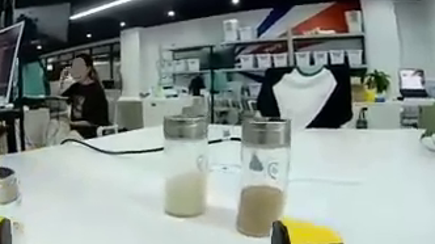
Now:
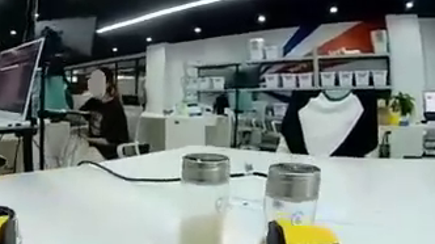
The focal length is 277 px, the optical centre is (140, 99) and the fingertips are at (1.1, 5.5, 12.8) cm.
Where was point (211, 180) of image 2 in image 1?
[191, 136]
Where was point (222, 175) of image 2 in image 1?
[200, 131]
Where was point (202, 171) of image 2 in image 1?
[182, 127]
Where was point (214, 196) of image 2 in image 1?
[194, 153]
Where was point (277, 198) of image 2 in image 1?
[251, 148]
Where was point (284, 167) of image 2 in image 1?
[258, 119]
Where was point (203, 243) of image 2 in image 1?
[188, 200]
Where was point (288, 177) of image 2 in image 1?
[261, 125]
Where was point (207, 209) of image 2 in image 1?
[189, 167]
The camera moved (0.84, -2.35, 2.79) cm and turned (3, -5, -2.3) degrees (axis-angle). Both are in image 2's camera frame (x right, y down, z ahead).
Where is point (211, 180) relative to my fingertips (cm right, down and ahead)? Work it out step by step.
In image 1: (191, 136)
Lens distortion: too large to triangulate
Depth by eye ≈ 27.1 cm
Right of the camera ≈ 7.4 cm
Down from the camera ≈ 8.4 cm
Offset = (right, down, depth) - fingertips = (7.4, 8.4, 27.1) - (1.1, 5.5, 12.8) = (6.3, 2.9, 14.3) cm
Between the fingers? no
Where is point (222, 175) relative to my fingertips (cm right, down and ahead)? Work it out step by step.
In image 1: (200, 131)
Lens distortion: too large to triangulate
Depth by eye ≈ 27.4 cm
Right of the camera ≈ 8.5 cm
Down from the camera ≈ 7.9 cm
Offset = (right, down, depth) - fingertips = (8.5, 7.9, 27.4) - (1.1, 5.5, 12.8) = (7.4, 2.4, 14.6) cm
Between the fingers? no
